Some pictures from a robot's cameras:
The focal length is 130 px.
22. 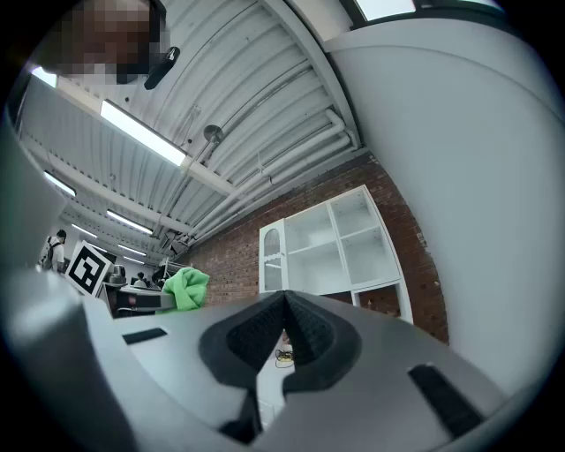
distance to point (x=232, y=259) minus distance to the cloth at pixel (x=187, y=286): 1.86 metres.
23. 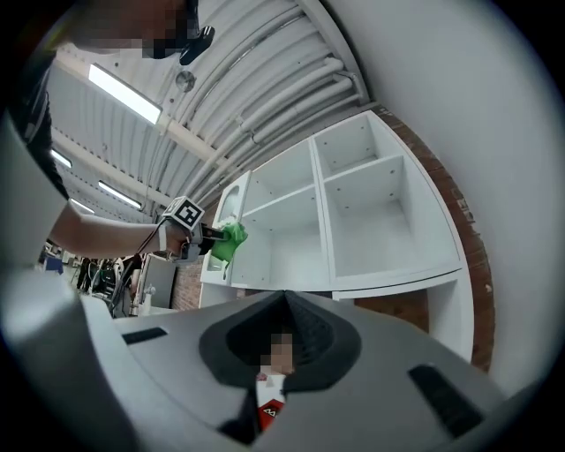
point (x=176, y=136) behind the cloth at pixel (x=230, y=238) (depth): 0.83 metres.
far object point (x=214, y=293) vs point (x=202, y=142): Point (x=202, y=142).
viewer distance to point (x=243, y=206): 0.67 metres.
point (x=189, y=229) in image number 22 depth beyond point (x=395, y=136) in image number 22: 2.58 metres.
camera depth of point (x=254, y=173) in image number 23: 0.79 metres.
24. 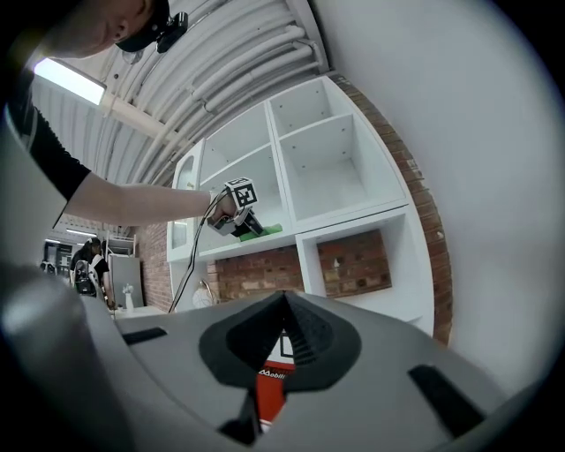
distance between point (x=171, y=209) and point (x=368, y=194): 0.63 metres.
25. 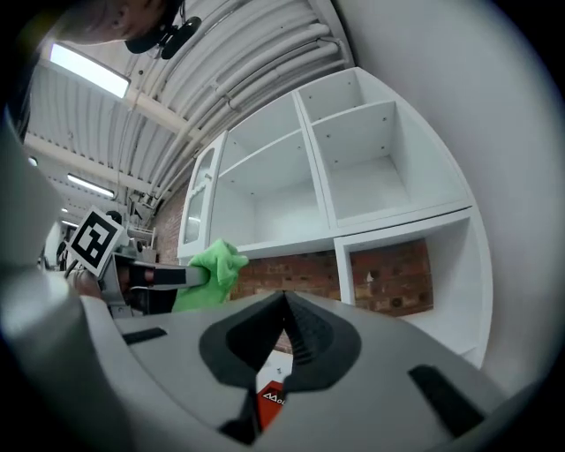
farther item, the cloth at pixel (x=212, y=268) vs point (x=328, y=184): Point (x=328, y=184).
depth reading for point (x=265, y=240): 0.61 metres.
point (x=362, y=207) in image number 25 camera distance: 0.44 metres.
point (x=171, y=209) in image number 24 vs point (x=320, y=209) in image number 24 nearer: Point (x=171, y=209) in image number 24.
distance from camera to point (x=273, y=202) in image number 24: 0.65 metres.
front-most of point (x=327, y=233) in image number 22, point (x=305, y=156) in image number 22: Point (x=327, y=233) in image number 22.
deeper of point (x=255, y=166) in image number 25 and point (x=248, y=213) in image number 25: Point (x=248, y=213) in image number 25.
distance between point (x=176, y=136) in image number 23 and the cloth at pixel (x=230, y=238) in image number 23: 1.90 metres.
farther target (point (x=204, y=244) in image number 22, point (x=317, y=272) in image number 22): Point (x=204, y=244) in image number 22.
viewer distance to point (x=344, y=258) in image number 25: 0.22 metres.
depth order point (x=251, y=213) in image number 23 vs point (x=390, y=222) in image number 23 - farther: Point (x=251, y=213) in image number 23.
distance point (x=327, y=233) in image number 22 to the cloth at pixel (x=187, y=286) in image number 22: 1.12 metres.
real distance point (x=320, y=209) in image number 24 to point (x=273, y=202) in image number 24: 0.23 metres.
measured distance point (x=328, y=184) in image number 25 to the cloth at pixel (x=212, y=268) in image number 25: 0.27 metres.
